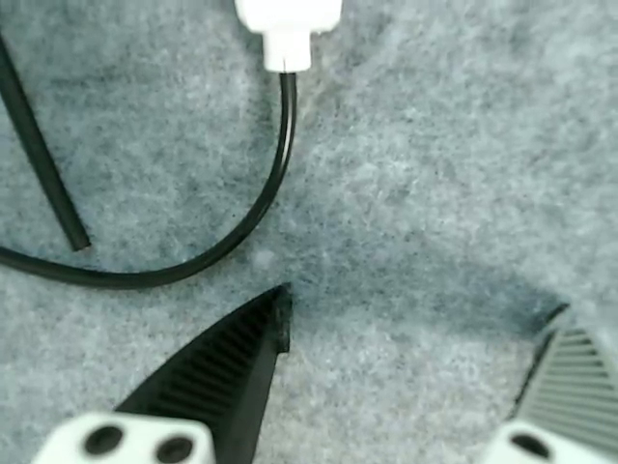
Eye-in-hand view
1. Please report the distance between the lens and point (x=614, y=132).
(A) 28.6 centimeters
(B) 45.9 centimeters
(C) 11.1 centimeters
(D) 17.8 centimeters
(C) 11.1 centimeters
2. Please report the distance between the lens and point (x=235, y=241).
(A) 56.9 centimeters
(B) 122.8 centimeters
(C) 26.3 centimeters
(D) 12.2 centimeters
(D) 12.2 centimeters
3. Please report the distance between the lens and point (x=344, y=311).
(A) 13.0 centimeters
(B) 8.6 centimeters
(A) 13.0 centimeters
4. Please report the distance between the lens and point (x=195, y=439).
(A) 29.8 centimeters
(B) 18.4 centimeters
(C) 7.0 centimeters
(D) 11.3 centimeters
(C) 7.0 centimeters
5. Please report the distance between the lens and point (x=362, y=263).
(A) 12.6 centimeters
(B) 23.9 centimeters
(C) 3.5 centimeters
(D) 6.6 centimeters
(A) 12.6 centimeters
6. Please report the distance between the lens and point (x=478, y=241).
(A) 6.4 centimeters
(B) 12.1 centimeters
(B) 12.1 centimeters
